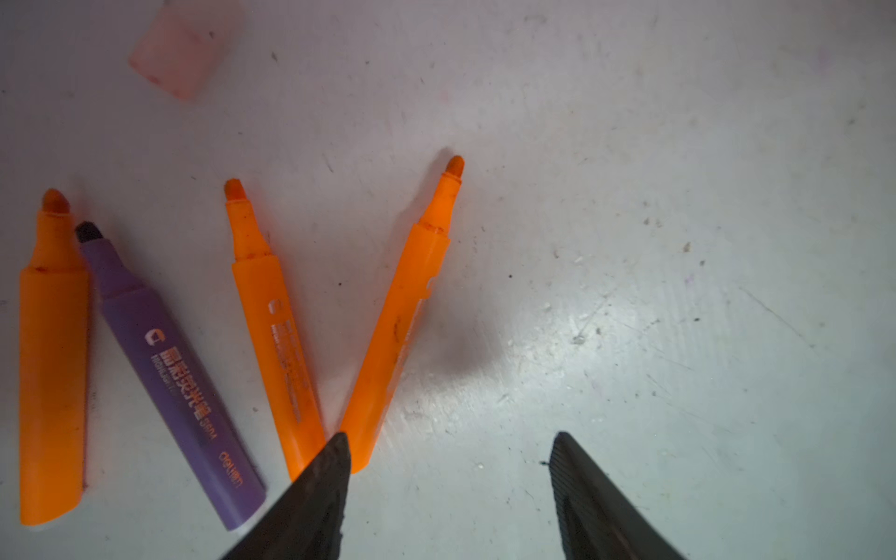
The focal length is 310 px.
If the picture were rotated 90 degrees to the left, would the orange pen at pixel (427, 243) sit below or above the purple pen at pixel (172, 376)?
Above
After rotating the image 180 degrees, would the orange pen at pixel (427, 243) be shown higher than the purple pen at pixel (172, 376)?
No
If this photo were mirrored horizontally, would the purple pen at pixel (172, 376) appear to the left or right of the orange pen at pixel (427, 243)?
Right
